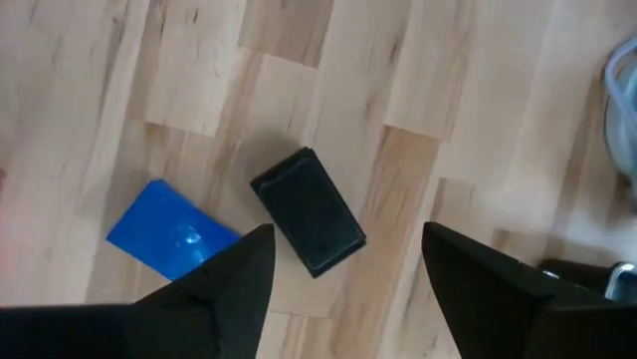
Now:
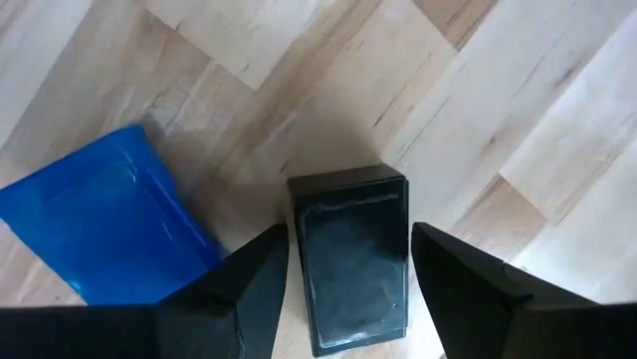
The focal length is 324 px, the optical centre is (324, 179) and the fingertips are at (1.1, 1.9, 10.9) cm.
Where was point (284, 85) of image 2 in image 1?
[228, 127]
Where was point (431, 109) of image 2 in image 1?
[318, 106]
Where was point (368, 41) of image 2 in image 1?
[263, 83]
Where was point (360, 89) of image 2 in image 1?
[270, 112]
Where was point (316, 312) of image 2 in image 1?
[299, 248]
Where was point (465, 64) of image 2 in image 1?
[325, 73]
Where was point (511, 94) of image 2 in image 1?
[364, 75]
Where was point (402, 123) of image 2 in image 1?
[305, 121]
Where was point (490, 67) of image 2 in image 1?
[341, 67]
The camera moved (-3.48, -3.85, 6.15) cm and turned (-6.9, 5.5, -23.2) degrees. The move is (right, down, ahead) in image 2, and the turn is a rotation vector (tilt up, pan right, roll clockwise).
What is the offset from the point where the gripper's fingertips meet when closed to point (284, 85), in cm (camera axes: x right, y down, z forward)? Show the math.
Same point in image 1: (228, 127)
Lens distortion: small
With the camera's turn undone = (228, 127) rotated by (6.9, -5.5, 23.2) degrees = (229, 42)
Disparity in x = 229 - 284 = -55 px
Pixels from centre = 229 - 324 = -95 px
Depth = (focal length * move right - pixels from centre * move ahead) / disparity = (324 * (-3.48) - (-95) * 6.15) / (-55) = (-1127.52 - (-584.25)) / (-55) = -543.27 / (-55) = 9.9 cm
Right of the camera = (x - centre x) * depth / focal length = (284 - 324) * 9.9 / 324 = -1.2 cm
Down from the camera = (y - centre y) * depth / focal length = (85 - 179) * 9.9 / 324 = -2.9 cm
Offset = (right, down, depth) - fingertips = (-1.2, -2.9, 9.9) - (1.1, 1.9, 10.9) = (-2.3, -4.8, -1.0) cm
Is that point where the fingertips would close? no
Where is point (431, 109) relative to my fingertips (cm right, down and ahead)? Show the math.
Same point in image 1: (318, 106)
Lens distortion: small
With the camera's turn undone = (318, 106) rotated by (6.9, -5.5, 23.2) degrees = (325, 62)
Disparity in x = 325 - 431 = -106 px
Pixels from centre = 325 - 324 = 1 px
Depth = (focal length * move right - pixels from centre * move ahead) / disparity = (324 * (-3.48) - 1 * 6.15) / (-106) = (-1127.52 - 6.15) / (-106) = -1133.67 / (-106) = 10.7 cm
Right of the camera = (x - centre x) * depth / focal length = (431 - 324) * 10.7 / 324 = 3.5 cm
Down from the camera = (y - centre y) * depth / focal length = (109 - 179) * 10.7 / 324 = -2.3 cm
Offset = (right, down, depth) - fingertips = (3.5, -2.3, 10.7) - (1.1, 1.9, 10.9) = (2.4, -4.2, -0.2) cm
Is that point where the fingertips would close? no
